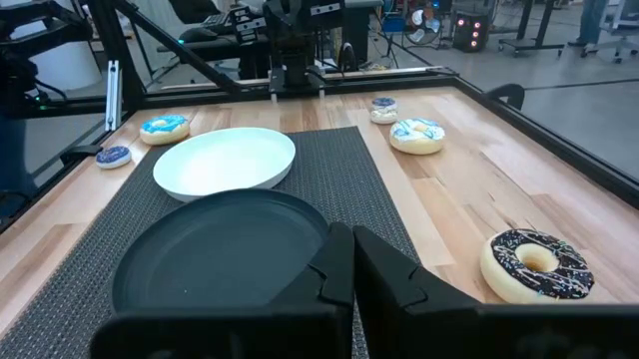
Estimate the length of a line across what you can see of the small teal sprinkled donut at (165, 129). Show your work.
Actual size ≈ 7.7 cm
Edge pixels: (141, 135), (187, 123)
Size in pixels = √((187 - 141)² + (135 - 123)²) = 48 px
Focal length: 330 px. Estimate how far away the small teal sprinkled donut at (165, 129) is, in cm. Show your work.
Depth = focal length · actual size / size in pixels = 330 · 7.7 / 48 = 52.9 cm
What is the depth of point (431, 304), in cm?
5.8
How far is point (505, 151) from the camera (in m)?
0.480
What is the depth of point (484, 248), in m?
0.288
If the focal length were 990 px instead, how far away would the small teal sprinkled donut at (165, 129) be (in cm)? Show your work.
Depth = focal length · actual size / size in pixels = 990 · 7.7 / 48 = 158.8 cm
